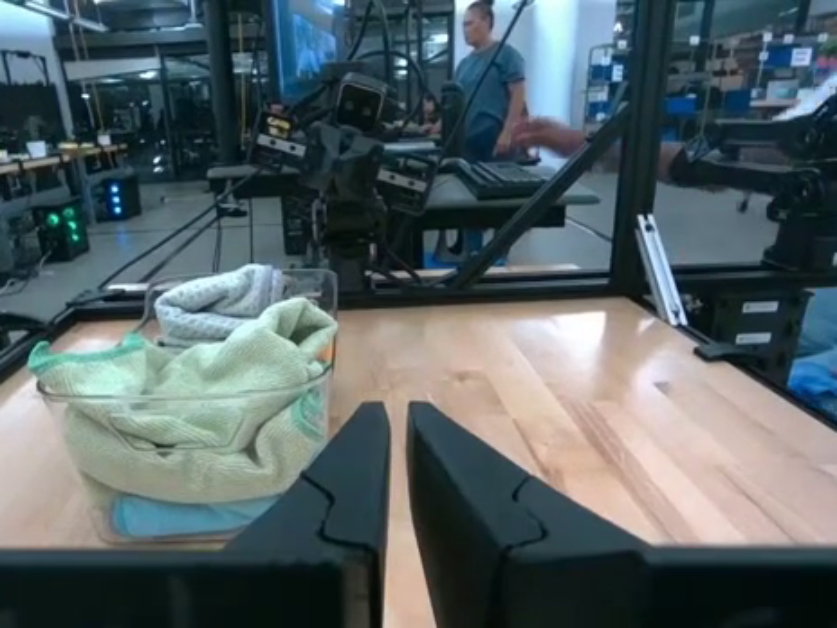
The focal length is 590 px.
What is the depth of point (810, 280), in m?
0.716
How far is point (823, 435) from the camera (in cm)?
41.5
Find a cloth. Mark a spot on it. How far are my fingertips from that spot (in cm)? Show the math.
Where the fingertips would meet: pixel (398, 432), depth ≈ 11.0 cm
Cloth: pixel (208, 305), depth ≈ 44.8 cm
Ahead = object depth − fingertip depth = 44.8 − 11.0 = 33.8 cm
Right of the fingertips ≈ -11.4 cm
Down from the fingertips ≈ -3.8 cm
Distance = √(ahead² + right² + down²) = √(33.8² + (-11.4)² + (-3.8)²) = 35.9 cm
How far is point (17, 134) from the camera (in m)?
4.624
